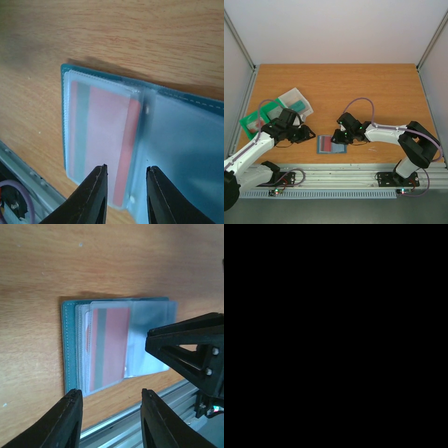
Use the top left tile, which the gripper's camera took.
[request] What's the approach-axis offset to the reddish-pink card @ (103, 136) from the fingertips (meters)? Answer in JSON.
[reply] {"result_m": 0.031}
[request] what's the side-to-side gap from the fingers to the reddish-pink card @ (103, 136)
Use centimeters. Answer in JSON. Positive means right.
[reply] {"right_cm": -1.5}
